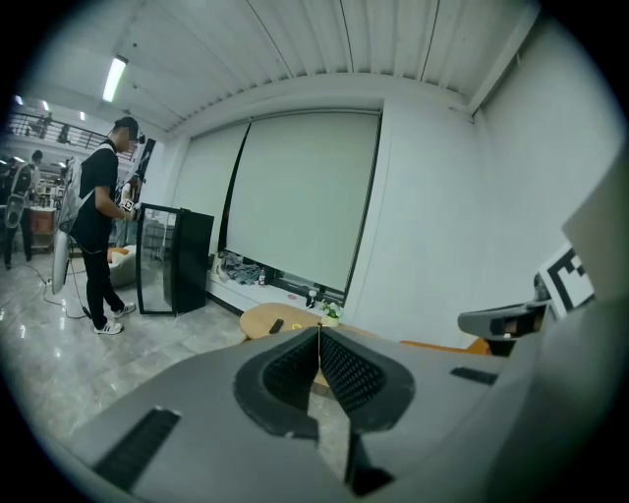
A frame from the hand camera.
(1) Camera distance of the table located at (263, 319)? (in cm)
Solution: 89 cm
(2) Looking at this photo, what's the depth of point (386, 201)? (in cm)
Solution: 108 cm
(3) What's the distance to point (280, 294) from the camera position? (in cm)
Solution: 153 cm
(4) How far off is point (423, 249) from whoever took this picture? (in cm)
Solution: 102 cm
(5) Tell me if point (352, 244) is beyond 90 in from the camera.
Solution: No
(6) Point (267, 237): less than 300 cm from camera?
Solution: Yes
